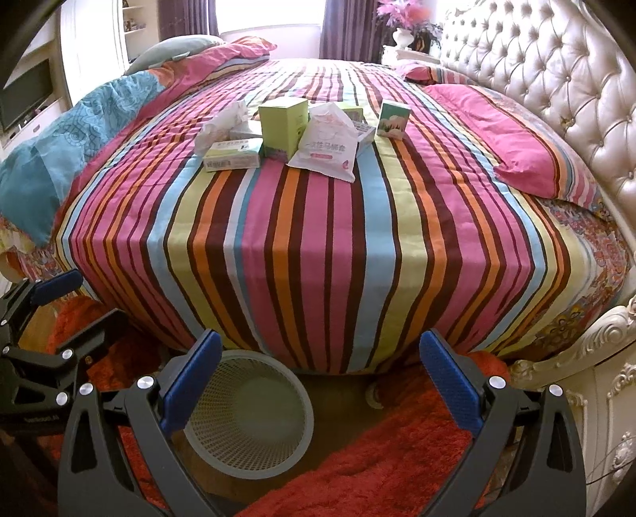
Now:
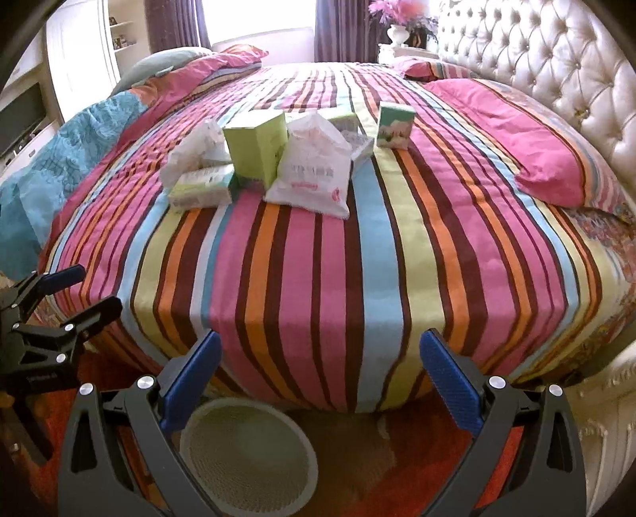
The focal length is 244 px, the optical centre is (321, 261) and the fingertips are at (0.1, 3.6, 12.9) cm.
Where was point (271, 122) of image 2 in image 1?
[298, 105]
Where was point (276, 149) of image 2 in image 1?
[299, 128]
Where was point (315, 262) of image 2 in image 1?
[329, 211]
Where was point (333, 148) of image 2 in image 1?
[345, 130]
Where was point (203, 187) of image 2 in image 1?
[236, 152]
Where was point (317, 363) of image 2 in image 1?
[326, 292]
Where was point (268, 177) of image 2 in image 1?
[291, 149]
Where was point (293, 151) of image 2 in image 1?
[314, 130]
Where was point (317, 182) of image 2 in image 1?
[331, 154]
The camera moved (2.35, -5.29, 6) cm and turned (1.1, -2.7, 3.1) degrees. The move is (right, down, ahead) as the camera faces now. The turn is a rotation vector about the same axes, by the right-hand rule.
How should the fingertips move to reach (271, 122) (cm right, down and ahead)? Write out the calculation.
Match in image 1: (298, 105)
Lens distortion: large, but it has little effect on this depth
Corrected for the turn = (298, 105) rotated by (-1.1, 2.7, -3.1) degrees = (302, 113)
Shift in x = 302 - 271 = 31 px
Pixels from centre = 302 - 321 = -19 px
Depth = (focal length * move right - pixels from centre * move ahead) / shift = (244 * 2.35 - (-19) * 6) / 31 = (573.4 - (-114)) / 31 = 687.4 / 31 = 22.2 cm
Right of the camera: about -5.3 cm
Down from the camera: about -14.6 cm
From the fingertips = (right, down, depth) - fingertips = (-5.3, -14.6, 22.2) - (0.1, 3.6, 12.9) = (-5.4, -18.2, 9.3) cm
Between the fingers? no
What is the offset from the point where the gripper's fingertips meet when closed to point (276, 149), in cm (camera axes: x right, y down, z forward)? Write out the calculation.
Match in image 1: (299, 128)
Lens distortion: large, but it has little effect on this depth
Corrected for the turn = (299, 128) rotated by (-1.1, 2.7, -3.1) degrees = (304, 136)
Shift in x = 304 - 276 = 28 px
Pixels from centre = 304 - 321 = -17 px
Depth = (focal length * move right - pixels from centre * move ahead) / shift = (244 * 2.35 - (-17) * 6) / 28 = (573.4 - (-102)) / 28 = 675.4 / 28 = 24.1 cm
Right of the camera: about -5.0 cm
Down from the camera: about -12.2 cm
From the fingertips = (right, down, depth) - fingertips = (-5.0, -12.2, 24.1) - (0.1, 3.6, 12.9) = (-5.1, -15.8, 11.2) cm
Between the fingers? no
